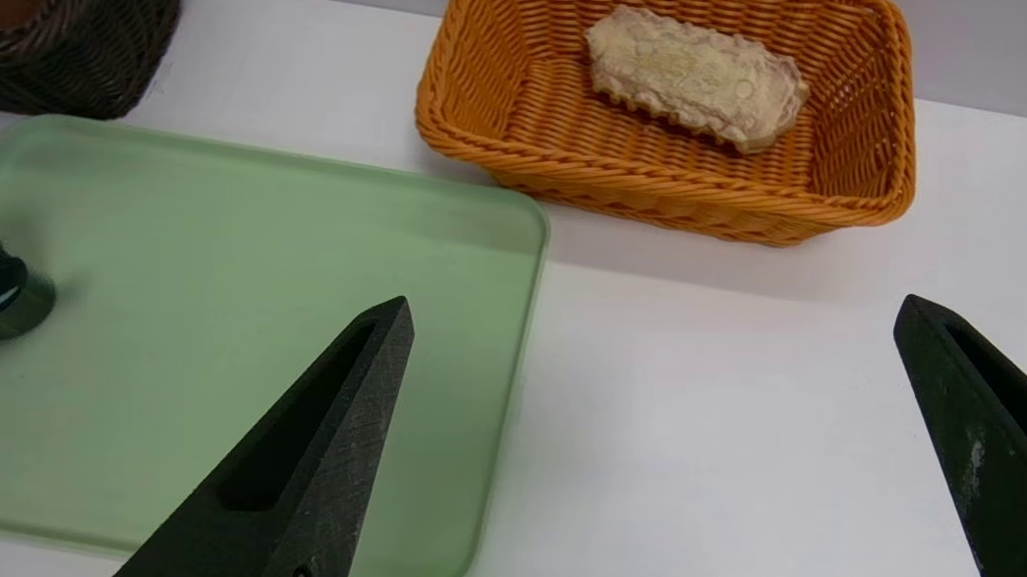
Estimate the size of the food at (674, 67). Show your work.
Physical size ≈ 15.7 cm
Opposite edges: (586, 32), (796, 116)
Size in pixels = √((796 − 586)² + (116 − 32)²) = 226 px
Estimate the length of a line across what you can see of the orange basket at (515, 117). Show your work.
Physical size ≈ 30.0 cm
Opposite edges: (417, 115), (913, 115)
Size in pixels = 913 − 417 = 496 px
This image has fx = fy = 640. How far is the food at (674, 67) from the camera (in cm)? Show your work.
Depth = focal length × physical size ÷ size in pixels = 640 × 15.7 ÷ 226 = 44.5 cm
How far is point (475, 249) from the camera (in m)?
0.429
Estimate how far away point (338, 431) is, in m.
0.085
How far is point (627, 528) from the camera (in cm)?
36.3
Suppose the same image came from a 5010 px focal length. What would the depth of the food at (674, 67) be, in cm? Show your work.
Depth = focal length × physical size ÷ size in pixels = 5010 × 15.7 ÷ 226 = 348.0 cm
